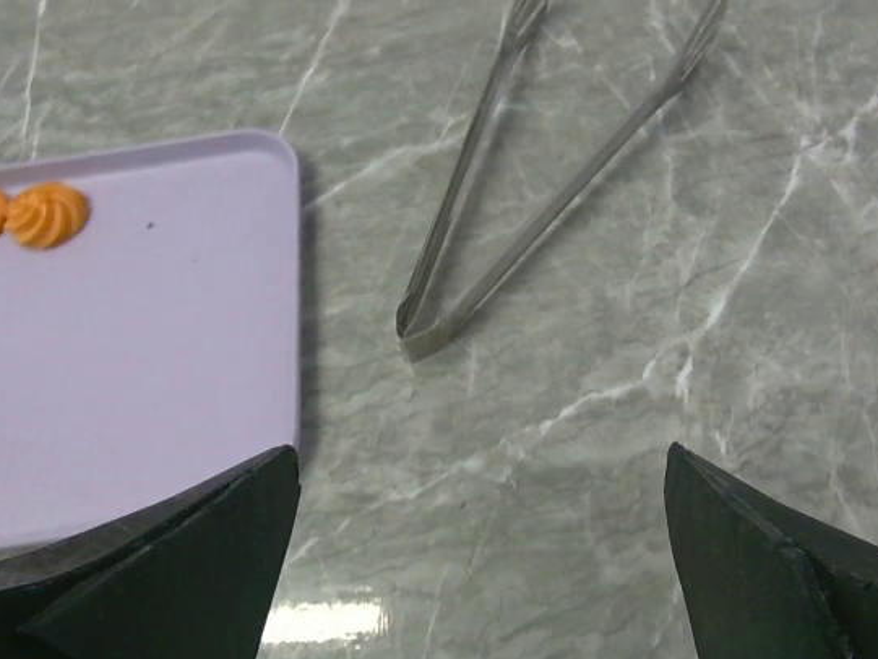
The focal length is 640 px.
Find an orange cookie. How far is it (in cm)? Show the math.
Pixel: (49, 211)
Edges: (18, 242), (72, 188)
Apparent size = sqrt((72 - 18)^2 + (242 - 188)^2) = 76 px
True size: about 3.9 cm
Depth = focal length * true size / apparent size = 640 * 3.9 / 76 = 32.8 cm
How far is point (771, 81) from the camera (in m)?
0.366
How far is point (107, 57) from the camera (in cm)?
41.2
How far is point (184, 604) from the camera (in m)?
0.099
